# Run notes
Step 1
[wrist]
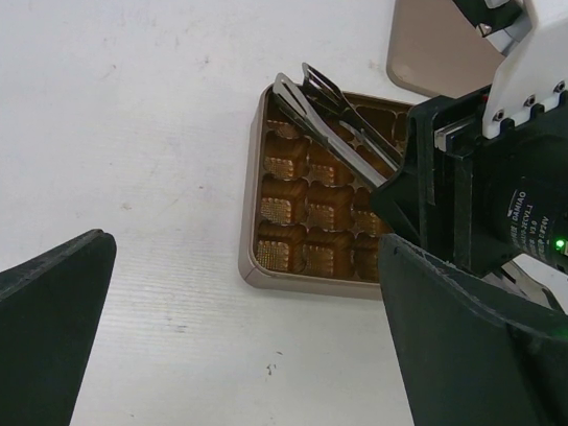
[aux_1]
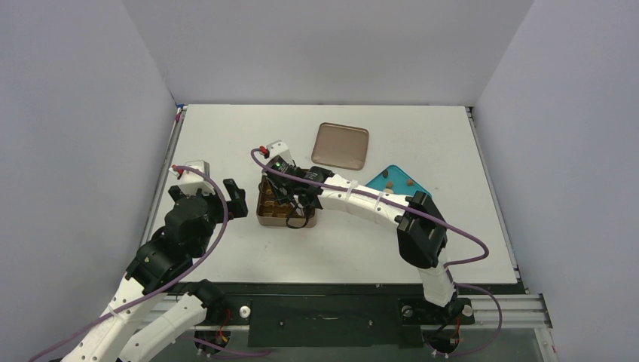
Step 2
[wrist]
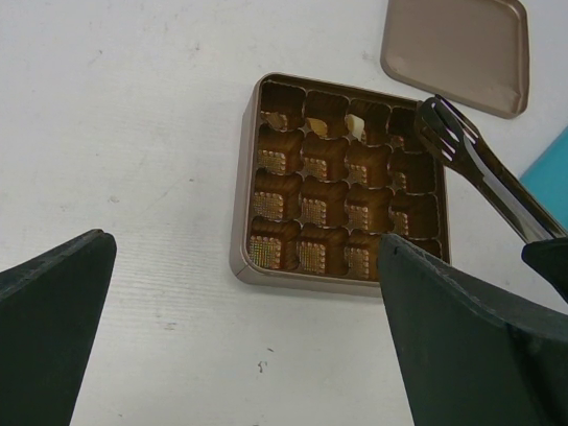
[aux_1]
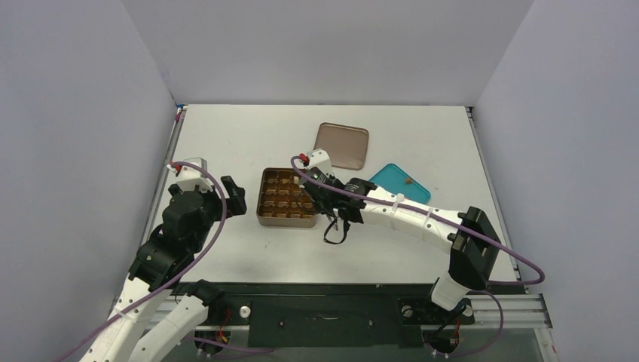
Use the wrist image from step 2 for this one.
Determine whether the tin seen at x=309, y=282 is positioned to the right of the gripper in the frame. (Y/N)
Y.
